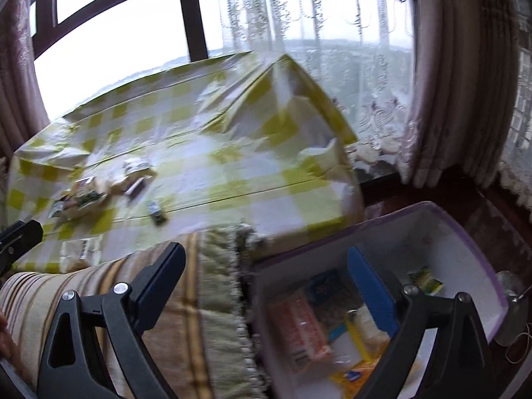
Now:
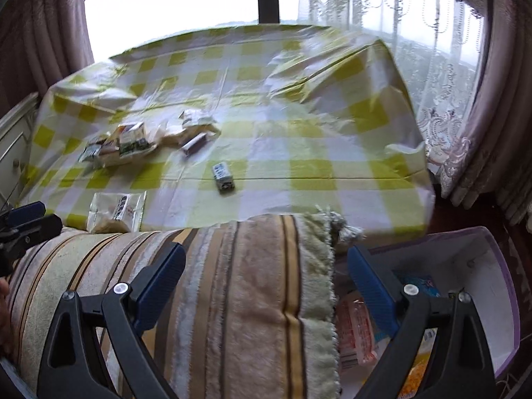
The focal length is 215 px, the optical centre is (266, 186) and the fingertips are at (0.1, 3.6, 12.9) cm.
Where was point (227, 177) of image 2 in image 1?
[158, 211]
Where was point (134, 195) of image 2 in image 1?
[93, 238]
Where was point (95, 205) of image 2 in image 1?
[64, 251]
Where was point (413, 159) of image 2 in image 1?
[325, 158]
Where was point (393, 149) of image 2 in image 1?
[305, 154]
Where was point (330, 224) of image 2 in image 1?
[236, 233]
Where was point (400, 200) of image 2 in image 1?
[314, 199]
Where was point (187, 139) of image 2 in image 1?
[129, 185]
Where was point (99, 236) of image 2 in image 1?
[69, 273]
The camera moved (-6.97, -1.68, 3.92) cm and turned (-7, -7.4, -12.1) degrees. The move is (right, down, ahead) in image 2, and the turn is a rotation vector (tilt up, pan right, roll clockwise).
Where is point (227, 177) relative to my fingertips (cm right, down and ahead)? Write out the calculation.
Match in image 1: (158, 211)
Lens distortion: too large to triangulate
Depth by eye ≈ 24.8 cm
Right of the camera = (x − centre x) × depth ÷ focal length = (227 − 266) × 24.8 ÷ 215 = -4.5 cm
Down from the camera = (y − centre y) × depth ÷ focal length = (177 − 186) × 24.8 ÷ 215 = -1.0 cm
Offset = (right, down, depth) − fingertips = (-4.5, -1.0, 24.8) − (0.1, 3.6, 12.9) = (-4.6, -4.6, 11.9) cm
Between the fingers? no
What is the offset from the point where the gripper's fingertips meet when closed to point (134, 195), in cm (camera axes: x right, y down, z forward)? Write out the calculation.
Match in image 1: (93, 238)
Lens distortion: too large to triangulate
Depth by eye ≈ 24.3 cm
Right of the camera ≈ -17.2 cm
Down from the camera ≈ 1.2 cm
Offset = (right, down, depth) − fingertips = (-17.2, 1.2, 24.3) − (0.1, 3.6, 12.9) = (-17.3, -2.4, 11.4) cm
Between the fingers? no
